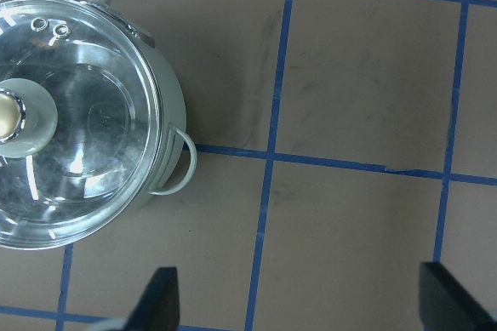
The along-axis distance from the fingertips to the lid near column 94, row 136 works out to 29 centimetres.
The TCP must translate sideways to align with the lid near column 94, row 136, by 21 centimetres to the left.
